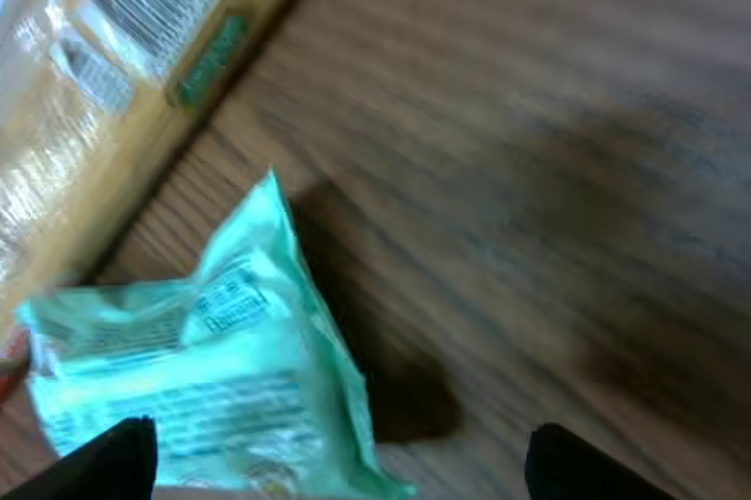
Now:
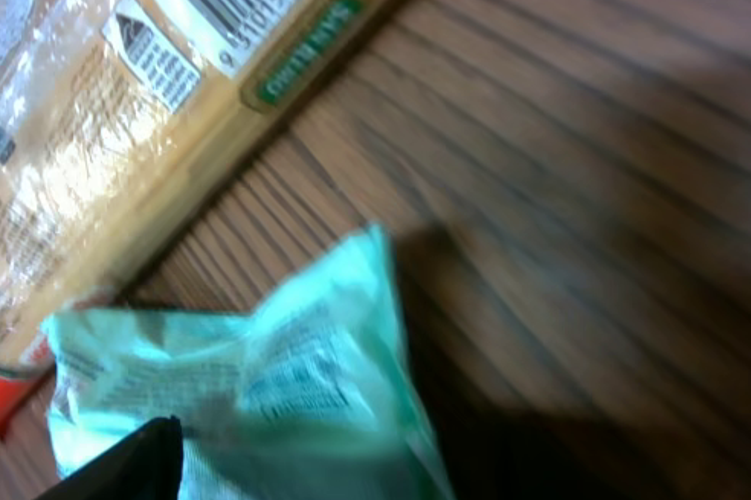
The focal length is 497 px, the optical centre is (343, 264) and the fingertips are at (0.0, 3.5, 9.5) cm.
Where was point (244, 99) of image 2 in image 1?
[168, 99]
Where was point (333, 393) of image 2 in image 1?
[254, 295]
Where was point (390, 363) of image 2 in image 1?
[292, 269]
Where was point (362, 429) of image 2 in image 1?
[278, 318]
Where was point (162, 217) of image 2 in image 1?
[112, 204]
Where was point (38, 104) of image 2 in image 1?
out of view
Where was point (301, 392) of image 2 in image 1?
[232, 301]
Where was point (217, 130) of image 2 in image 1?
[150, 127]
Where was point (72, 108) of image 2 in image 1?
[28, 118]
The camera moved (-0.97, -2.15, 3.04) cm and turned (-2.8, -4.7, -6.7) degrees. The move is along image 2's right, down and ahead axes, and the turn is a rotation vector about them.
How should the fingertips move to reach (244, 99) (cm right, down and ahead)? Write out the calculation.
In image 1: (168, 99)
Lens distortion: small
With the camera's turn undone = (168, 99) rotated by (2.8, 4.7, 6.7) degrees = (231, 59)
Shift in y = 59 - 99 = -40 px
Pixels from centre = 59 - 264 = -205 px
Depth = (focal length · move down - pixels from centre · move ahead) / shift = (497 · (-2.15) - (-205) · 3.04) / (-40) = (-1068.55 - (-623.2)) / (-40) = -445.35 / (-40) = 11.1 cm
Right of the camera = (x - centre x) · depth / focal length = (244 - 343) · 11.1 / 497 = -2.2 cm
Down from the camera = (y - centre y) · depth / focal length = (99 - 264) · 11.1 / 497 = -3.7 cm
Offset = (right, down, depth) - fingertips = (-2.2, -3.7, 11.1) - (0.0, 3.5, 9.5) = (-2.2, -7.2, 1.6) cm
If I closed now, would that point be between the fingertips? no
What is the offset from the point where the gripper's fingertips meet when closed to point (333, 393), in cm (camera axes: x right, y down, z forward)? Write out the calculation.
In image 1: (254, 295)
Lens distortion: small
With the camera's turn undone = (254, 295) rotated by (2.8, 4.7, 6.7) degrees = (294, 262)
Shift in y = 262 - 393 = -131 px
Pixels from centre = 262 - 264 = -2 px
Depth = (focal length · move down - pixels from centre · move ahead) / shift = (497 · (-2.15) - (-2) · 3.04) / (-131) = (-1068.55 - (-6.08)) / (-131) = -1062.47 / (-131) = 8.1 cm
Right of the camera = (x - centre x) · depth / focal length = (333 - 343) · 8.1 / 497 = -0.2 cm
Down from the camera = (y - centre y) · depth / focal length = (393 - 264) · 8.1 / 497 = 2.1 cm
Offset = (right, down, depth) - fingertips = (-0.2, 2.1, 8.1) - (0.0, 3.5, 9.5) = (-0.2, -1.4, -1.4) cm
If I closed now, would that point be between the fingertips? no
